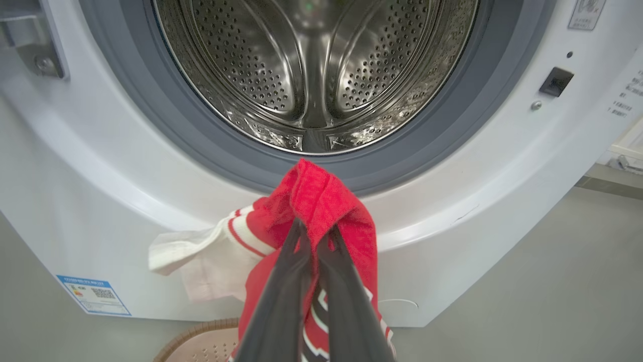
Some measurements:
- What depth does the camera see the spot at pixel (119,35) at?
[A] 492 millimetres [B] 272 millimetres [C] 150 millimetres [D] 83 millimetres
- [C]
- The spot at pixel (217,317) vs the spot at pixel (362,177): how much deeper into the scene is the first?
[A] 268 millimetres [B] 123 millimetres [C] 26 millimetres [D] 57 millimetres
- [B]
- Which is further off, the spot at pixel (525,104) or the spot at pixel (441,318)?
[A] the spot at pixel (441,318) [B] the spot at pixel (525,104)
- [A]
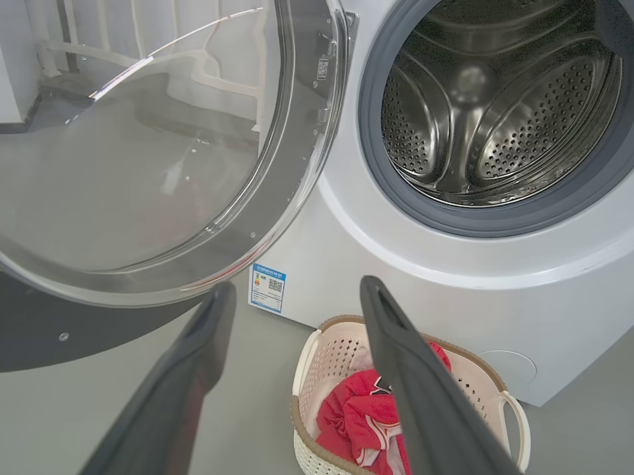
- What depth does the camera see the spot at pixel (358,161) at?
[A] 844 millimetres [B] 427 millimetres
- [B]
- The spot at pixel (429,165) vs the spot at pixel (1,435): how much deeper into the scene is the first?
[A] 302 millimetres [B] 1225 millimetres [C] 150 millimetres [D] 608 millimetres
- [A]
- Which is further off, the spot at pixel (393,335) or the spot at pixel (598,316)?
[A] the spot at pixel (393,335) [B] the spot at pixel (598,316)
- [B]
